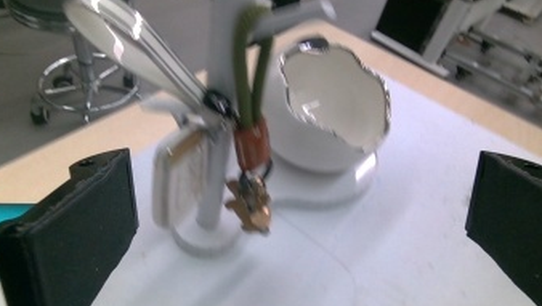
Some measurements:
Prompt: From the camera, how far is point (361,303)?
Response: 0.281 m, roughly.

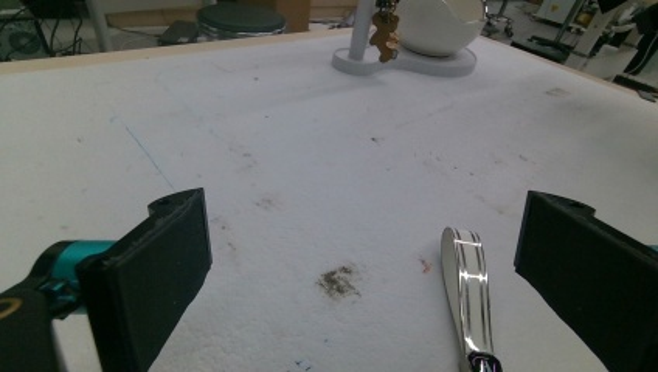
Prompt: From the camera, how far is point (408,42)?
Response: 0.468 m, roughly.

